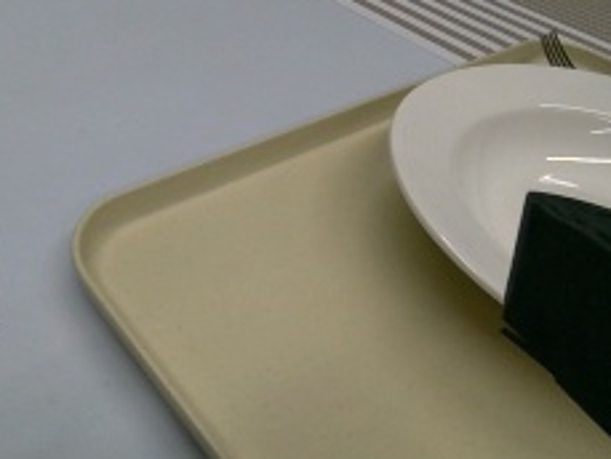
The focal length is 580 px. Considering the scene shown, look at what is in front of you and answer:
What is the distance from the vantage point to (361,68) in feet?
1.233

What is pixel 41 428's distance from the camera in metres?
0.163

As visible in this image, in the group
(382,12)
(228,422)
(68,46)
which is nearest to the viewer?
(228,422)

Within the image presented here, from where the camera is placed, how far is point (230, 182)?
0.849 feet

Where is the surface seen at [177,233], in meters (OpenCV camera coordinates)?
(-0.052, 0.002, 0.230)

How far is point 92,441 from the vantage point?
16.4cm

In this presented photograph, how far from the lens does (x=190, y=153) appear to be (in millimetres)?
276

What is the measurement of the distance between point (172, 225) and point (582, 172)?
0.670 ft

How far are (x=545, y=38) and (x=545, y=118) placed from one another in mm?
137

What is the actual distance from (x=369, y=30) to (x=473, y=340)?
271mm

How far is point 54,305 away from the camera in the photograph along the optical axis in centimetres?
19.5

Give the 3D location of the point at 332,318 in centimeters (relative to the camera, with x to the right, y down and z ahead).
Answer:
(0.9, 3.2, 21.5)

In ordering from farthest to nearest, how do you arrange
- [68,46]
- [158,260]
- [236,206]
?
[68,46] → [236,206] → [158,260]

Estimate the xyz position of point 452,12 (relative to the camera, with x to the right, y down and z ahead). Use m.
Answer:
(0.113, -0.172, 0.477)

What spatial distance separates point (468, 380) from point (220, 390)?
0.086 m

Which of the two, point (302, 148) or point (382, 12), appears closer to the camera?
point (302, 148)

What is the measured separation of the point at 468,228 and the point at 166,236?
0.114m

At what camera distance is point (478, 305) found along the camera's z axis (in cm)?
23.7

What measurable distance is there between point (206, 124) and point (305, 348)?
143 millimetres

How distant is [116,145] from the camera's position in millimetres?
270

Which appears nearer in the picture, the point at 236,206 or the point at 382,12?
the point at 236,206

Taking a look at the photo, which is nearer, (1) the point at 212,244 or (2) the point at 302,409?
(2) the point at 302,409

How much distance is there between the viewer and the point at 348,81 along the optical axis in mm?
359
